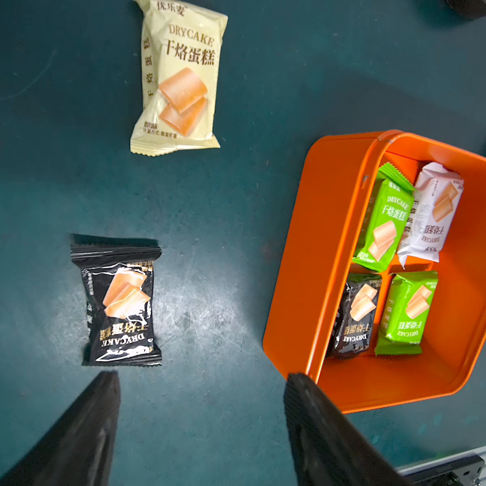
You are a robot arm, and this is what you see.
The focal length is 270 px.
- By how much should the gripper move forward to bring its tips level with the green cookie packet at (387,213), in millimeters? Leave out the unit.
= 142
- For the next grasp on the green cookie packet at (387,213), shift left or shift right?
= right
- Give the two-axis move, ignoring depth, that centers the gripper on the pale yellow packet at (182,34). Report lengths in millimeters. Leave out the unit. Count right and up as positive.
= -12, 112
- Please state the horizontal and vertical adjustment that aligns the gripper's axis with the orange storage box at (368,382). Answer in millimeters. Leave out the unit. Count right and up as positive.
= 141, -121
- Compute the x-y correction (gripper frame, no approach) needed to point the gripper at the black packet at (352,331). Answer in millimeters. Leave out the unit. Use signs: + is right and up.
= 128, -87
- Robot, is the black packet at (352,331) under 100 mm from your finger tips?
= No.
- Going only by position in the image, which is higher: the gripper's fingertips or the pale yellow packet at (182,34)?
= The pale yellow packet at (182,34).
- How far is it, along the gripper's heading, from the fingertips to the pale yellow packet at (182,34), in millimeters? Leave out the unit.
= 109
